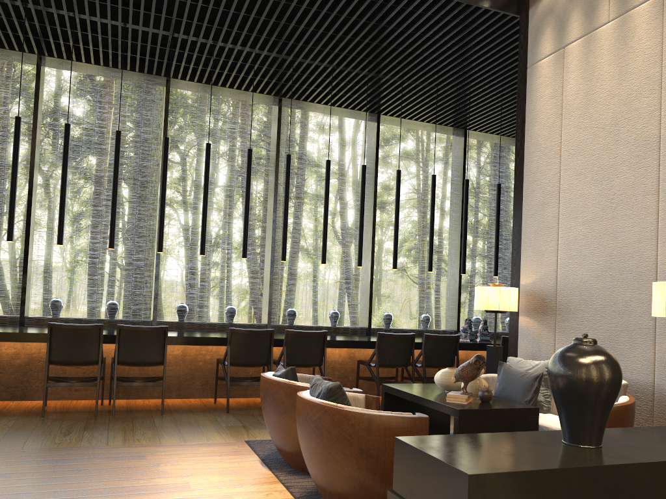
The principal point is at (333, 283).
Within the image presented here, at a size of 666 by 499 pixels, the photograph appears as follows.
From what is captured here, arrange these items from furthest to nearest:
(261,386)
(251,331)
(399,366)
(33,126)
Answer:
(33,126), (399,366), (251,331), (261,386)

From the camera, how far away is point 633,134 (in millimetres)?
4193

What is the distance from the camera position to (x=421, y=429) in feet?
9.51

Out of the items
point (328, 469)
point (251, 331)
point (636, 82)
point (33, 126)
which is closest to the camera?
point (328, 469)

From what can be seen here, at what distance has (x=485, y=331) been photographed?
24.3 ft

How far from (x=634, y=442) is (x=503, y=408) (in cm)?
87

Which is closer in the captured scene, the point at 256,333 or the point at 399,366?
the point at 256,333

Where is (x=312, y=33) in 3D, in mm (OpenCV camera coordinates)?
(-233, -2845, 6542)

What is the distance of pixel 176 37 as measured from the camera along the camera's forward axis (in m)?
6.79

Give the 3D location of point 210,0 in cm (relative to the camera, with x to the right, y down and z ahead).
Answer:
(-118, -272, 552)

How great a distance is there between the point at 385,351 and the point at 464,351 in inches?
66.3

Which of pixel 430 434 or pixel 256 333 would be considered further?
pixel 256 333

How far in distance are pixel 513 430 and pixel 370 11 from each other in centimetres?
413

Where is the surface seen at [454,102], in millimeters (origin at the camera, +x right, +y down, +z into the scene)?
(1673, -2480, 7898)

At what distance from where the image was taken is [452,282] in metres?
8.94

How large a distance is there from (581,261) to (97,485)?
3.82 metres

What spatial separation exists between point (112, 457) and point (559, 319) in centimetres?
360

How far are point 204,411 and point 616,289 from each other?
381cm

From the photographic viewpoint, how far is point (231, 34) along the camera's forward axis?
615 cm

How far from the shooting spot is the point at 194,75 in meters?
7.54

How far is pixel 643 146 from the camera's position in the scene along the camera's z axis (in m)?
4.11

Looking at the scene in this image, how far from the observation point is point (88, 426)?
4.75m

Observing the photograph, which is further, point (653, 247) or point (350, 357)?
point (350, 357)
